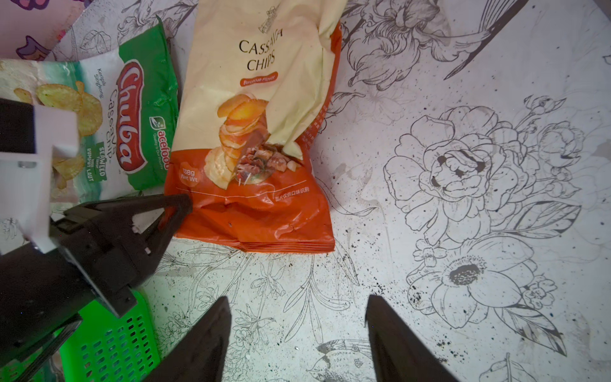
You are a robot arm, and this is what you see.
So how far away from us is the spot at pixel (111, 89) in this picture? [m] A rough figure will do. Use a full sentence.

The spot at pixel (111, 89) has a depth from the camera of 0.29 metres.

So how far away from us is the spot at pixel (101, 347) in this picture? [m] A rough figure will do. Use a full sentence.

The spot at pixel (101, 347) has a depth from the camera of 0.21 metres.

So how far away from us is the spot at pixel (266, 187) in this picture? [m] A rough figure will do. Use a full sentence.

The spot at pixel (266, 187) has a depth from the camera of 0.19 metres.

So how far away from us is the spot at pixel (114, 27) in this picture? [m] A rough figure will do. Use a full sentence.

The spot at pixel (114, 27) has a depth from the camera of 0.30 metres.

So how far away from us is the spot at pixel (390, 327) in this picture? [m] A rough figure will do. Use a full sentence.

The spot at pixel (390, 327) has a depth from the camera of 0.07 metres.

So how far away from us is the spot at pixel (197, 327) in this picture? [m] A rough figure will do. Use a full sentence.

The spot at pixel (197, 327) has a depth from the camera of 0.07 metres.

